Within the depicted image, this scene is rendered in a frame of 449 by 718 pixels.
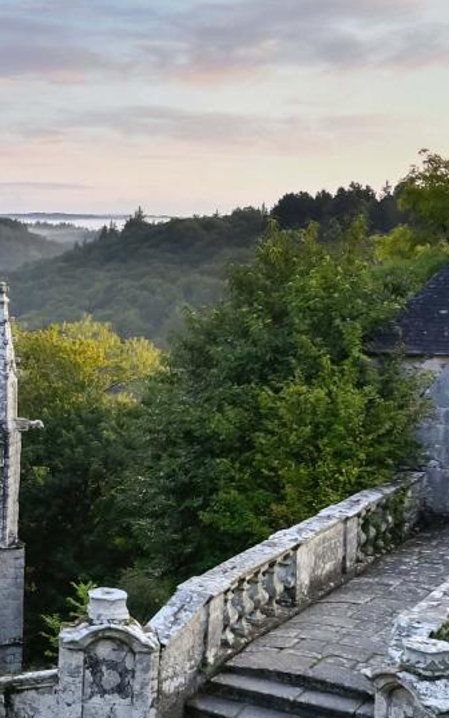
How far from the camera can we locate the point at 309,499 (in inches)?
577

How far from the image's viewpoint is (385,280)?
63.4 ft

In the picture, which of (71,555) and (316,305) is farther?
(71,555)

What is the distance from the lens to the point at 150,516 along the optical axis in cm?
1737

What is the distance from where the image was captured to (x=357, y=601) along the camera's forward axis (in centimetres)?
1184

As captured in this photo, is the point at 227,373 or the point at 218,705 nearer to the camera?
the point at 218,705

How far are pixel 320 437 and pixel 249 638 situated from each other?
5.06m

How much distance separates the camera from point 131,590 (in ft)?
66.1

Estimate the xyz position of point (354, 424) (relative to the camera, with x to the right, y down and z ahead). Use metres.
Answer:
(1.71, 0.86, 15.09)

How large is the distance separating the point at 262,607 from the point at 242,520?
14.5 ft

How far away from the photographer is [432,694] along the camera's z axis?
7.46 meters

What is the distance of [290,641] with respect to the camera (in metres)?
10.3

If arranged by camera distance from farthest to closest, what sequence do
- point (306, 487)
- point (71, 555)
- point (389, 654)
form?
point (71, 555) → point (306, 487) → point (389, 654)

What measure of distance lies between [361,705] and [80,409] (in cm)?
2337

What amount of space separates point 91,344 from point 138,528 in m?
26.3

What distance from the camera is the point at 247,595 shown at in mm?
10503

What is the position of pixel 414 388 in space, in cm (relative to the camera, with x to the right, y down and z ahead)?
(273, 42, 1642)

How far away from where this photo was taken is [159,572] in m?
16.5

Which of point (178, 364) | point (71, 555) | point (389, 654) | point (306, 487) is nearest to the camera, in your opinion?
point (389, 654)

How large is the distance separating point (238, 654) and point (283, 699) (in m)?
1.05

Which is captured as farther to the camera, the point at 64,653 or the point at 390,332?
the point at 390,332

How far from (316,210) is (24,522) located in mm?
22798

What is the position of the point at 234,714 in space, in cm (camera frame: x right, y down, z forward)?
(7, 283, 896)
